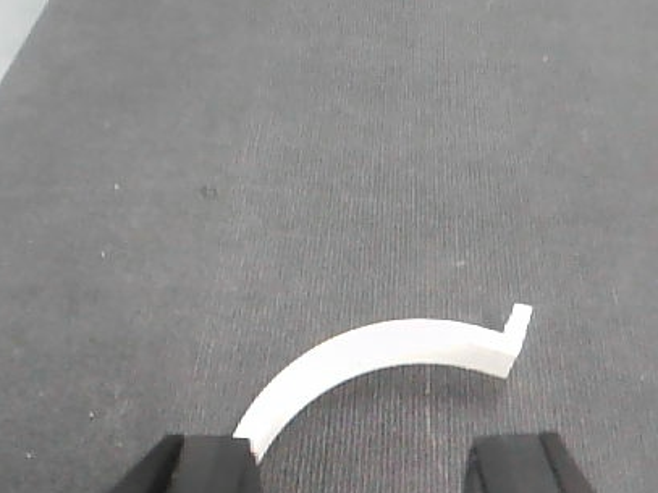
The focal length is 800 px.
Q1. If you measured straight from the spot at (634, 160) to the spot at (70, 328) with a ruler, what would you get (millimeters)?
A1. As the crow flies, the spot at (634, 160) to the spot at (70, 328) is 300 mm.

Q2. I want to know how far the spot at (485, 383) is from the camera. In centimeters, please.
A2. From where the picture was taken, the spot at (485, 383) is about 33.0 cm away.

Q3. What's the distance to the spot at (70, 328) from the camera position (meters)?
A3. In this image, the depth of the spot at (70, 328) is roughly 0.349 m.

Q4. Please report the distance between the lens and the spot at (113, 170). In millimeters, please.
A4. The camera is separated from the spot at (113, 170) by 416 mm.

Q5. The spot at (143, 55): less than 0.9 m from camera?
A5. yes

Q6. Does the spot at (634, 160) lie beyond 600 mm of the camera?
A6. no

